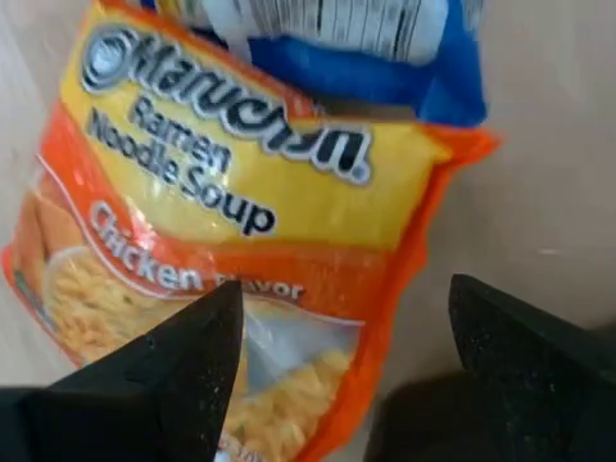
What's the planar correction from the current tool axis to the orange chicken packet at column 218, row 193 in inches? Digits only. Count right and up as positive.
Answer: [-1.3, 1.1]
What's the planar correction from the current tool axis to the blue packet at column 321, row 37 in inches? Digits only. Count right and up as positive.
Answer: [-0.3, 2.5]
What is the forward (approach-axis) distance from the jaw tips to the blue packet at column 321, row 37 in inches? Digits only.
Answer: 0.6
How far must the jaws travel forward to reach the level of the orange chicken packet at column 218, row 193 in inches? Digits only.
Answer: 0.3
